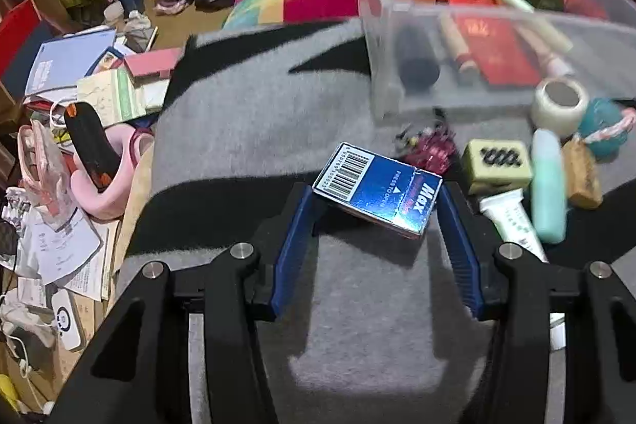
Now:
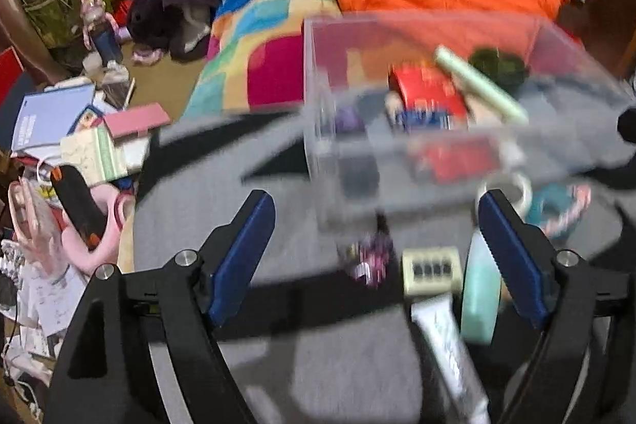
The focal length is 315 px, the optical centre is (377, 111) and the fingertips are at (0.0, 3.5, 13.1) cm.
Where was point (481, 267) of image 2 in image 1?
[549, 159]
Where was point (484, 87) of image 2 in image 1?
[529, 12]
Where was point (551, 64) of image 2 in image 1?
[588, 6]
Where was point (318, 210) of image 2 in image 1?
[373, 104]
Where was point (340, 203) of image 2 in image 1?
[399, 93]
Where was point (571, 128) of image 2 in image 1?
[611, 57]
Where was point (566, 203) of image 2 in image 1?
[616, 118]
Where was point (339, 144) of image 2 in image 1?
[414, 7]
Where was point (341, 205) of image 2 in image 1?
[399, 97]
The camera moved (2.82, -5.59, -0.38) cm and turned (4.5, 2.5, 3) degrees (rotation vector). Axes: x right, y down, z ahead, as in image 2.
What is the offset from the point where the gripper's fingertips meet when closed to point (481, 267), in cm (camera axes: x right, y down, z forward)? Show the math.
Same point in image 1: (549, 159)
Lens distortion: too large to triangulate
Estimated depth ≈ 16.0 cm
Right of the camera ≈ 6.1 cm
Down from the camera ≈ 9.0 cm
From the fingertips = (right, down, depth) - fingertips = (6.1, 9.0, 16.0) - (0.0, 3.5, 13.1) = (6.1, 5.5, 2.9) cm
If I closed now, would that point be between the fingertips? no
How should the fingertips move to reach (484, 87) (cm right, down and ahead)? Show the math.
Same point in image 1: (529, 12)
Lens distortion: too large to triangulate
Estimated depth ≈ 27.2 cm
Right of the camera ≈ 9.7 cm
Down from the camera ≈ -2.2 cm
From the fingertips = (right, down, depth) - fingertips = (9.7, -2.2, 27.2) - (0.0, 3.5, 13.1) = (9.7, -5.7, 14.1) cm
If I closed now, would that point be between the fingertips? no
